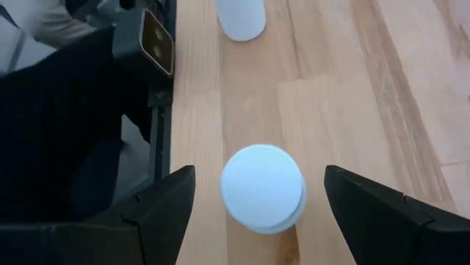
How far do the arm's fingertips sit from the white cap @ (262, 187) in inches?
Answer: Looks like 0.5 inches.
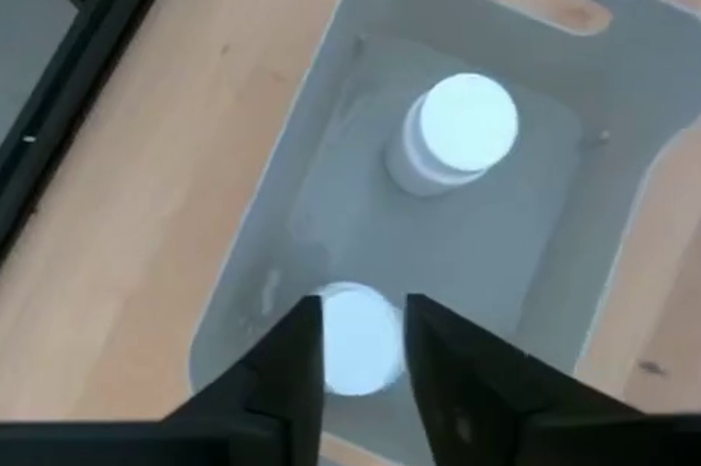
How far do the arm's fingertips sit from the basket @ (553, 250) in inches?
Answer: Looks like 6.5 inches.
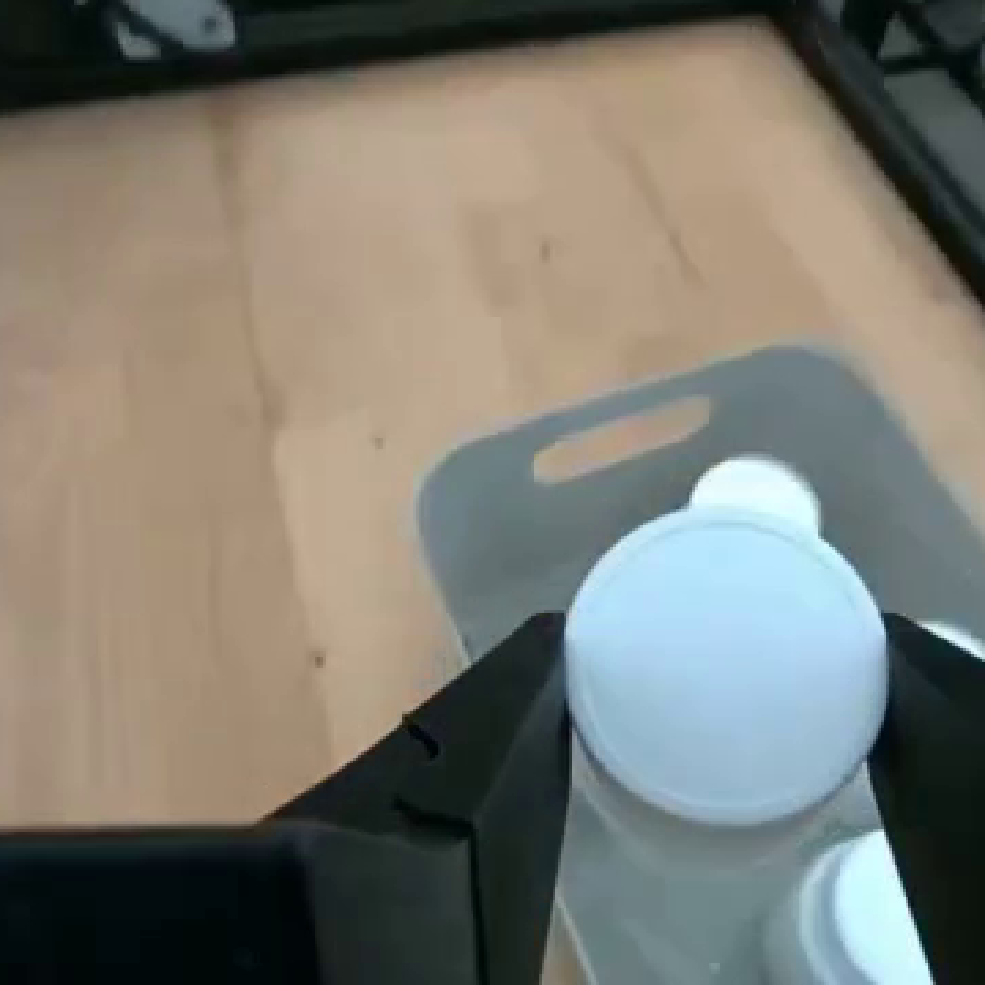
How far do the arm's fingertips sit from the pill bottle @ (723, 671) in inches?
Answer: Looks like 0.7 inches.
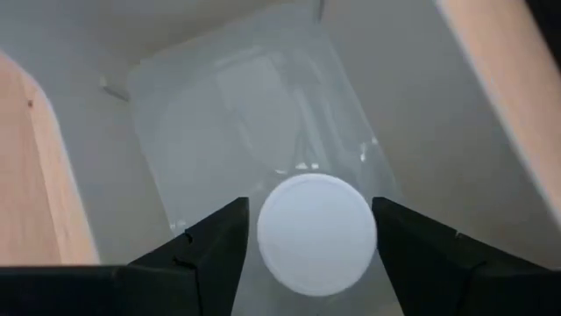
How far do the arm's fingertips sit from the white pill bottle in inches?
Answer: Looks like 1.0 inches.
